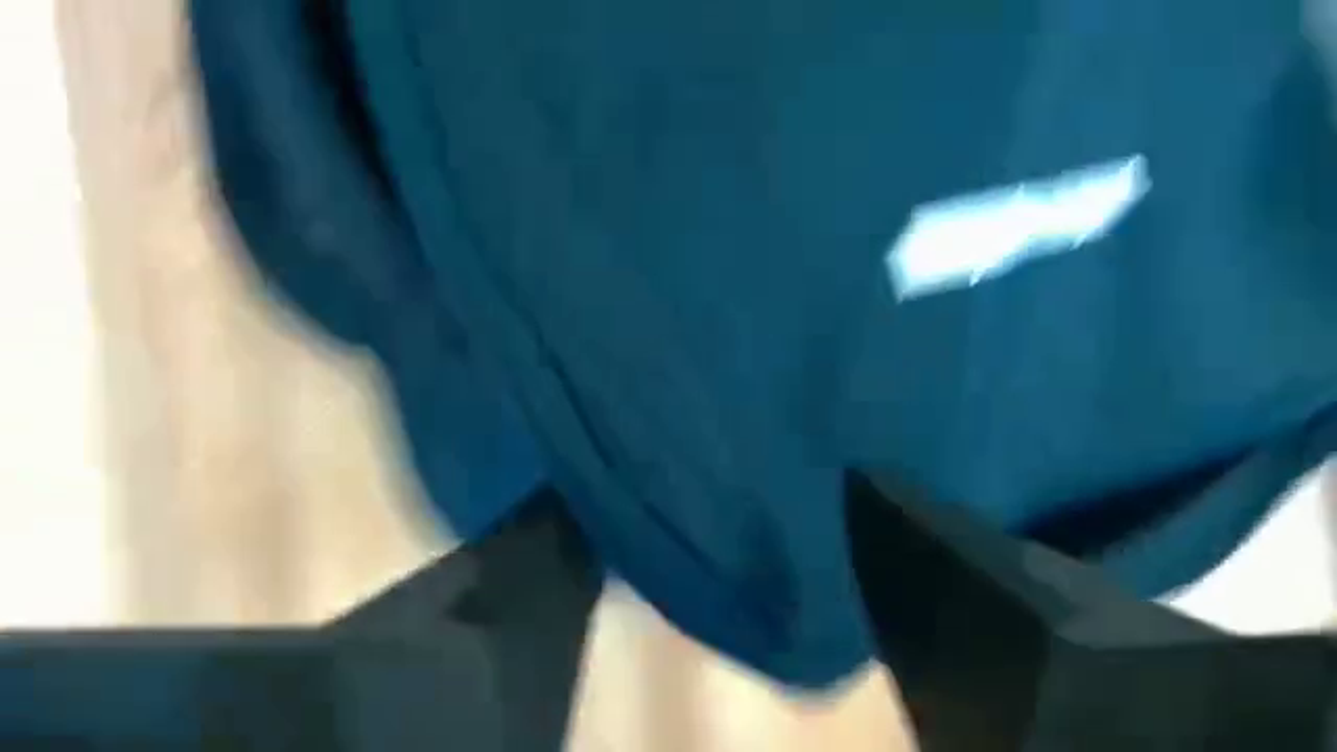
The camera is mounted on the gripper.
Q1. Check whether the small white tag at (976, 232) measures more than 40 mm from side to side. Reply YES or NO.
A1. NO

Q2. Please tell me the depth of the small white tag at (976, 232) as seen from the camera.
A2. 230 mm

